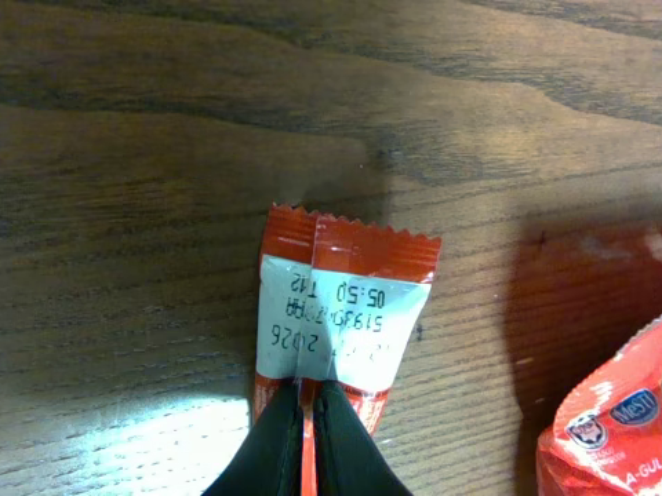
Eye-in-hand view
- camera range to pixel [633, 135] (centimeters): 11.4
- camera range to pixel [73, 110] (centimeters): 6.7
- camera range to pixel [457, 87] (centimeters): 9.2
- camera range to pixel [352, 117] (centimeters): 8.5
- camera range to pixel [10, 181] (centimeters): 6.7
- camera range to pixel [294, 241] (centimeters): 8.2
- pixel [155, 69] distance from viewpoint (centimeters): 7.0
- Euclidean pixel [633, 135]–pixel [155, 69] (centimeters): 11.2
